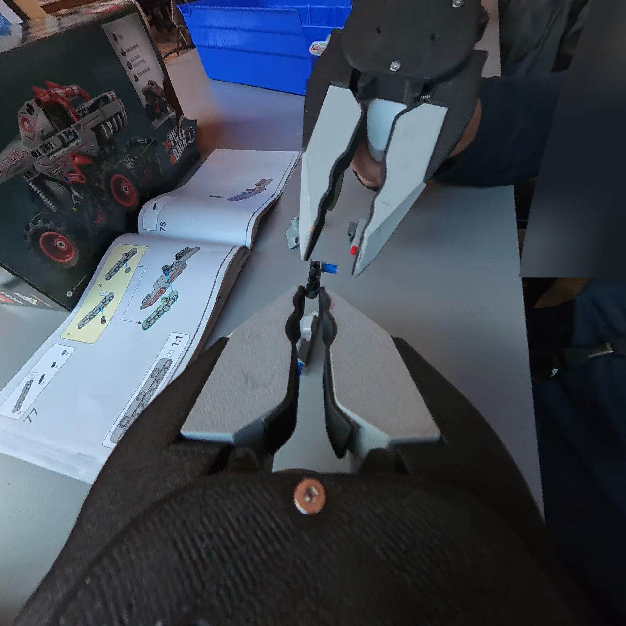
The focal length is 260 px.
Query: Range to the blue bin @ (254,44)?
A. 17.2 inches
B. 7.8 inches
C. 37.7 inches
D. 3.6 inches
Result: A
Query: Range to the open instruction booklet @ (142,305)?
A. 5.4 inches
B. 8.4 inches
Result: B
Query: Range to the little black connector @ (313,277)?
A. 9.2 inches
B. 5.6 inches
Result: B
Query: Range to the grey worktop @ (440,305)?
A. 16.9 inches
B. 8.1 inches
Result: B
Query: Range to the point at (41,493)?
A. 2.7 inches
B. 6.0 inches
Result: B
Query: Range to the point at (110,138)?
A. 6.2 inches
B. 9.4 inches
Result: B
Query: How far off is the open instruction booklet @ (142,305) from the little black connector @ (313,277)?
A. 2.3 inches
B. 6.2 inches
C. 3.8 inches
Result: B
